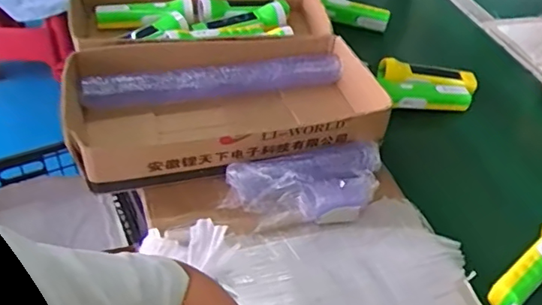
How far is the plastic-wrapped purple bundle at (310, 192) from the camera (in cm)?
69.9
